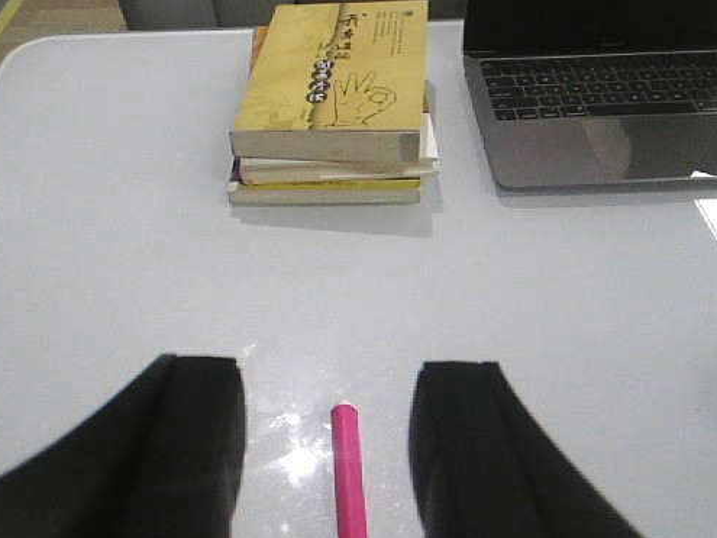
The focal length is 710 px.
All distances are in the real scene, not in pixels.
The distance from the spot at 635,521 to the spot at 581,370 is 0.096 m.
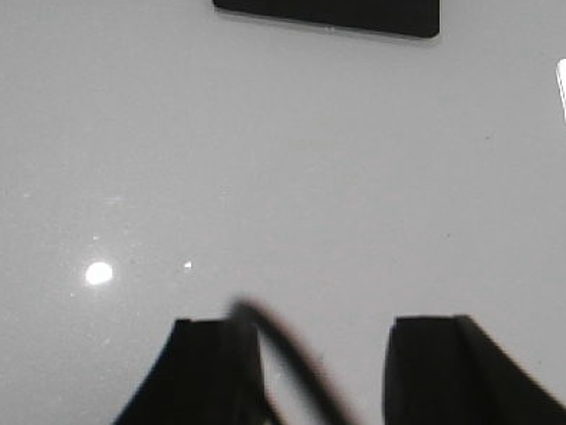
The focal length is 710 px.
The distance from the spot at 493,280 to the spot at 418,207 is 0.059 m.
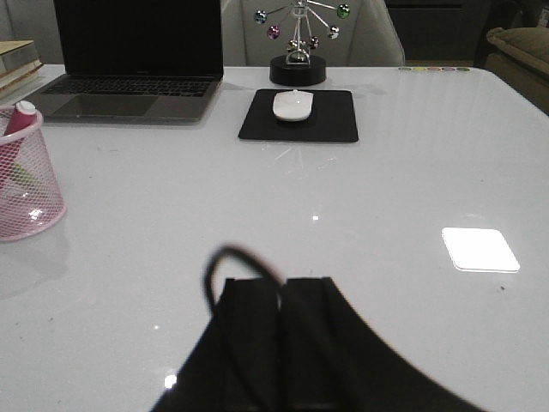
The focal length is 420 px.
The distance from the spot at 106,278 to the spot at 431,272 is 0.268 m.
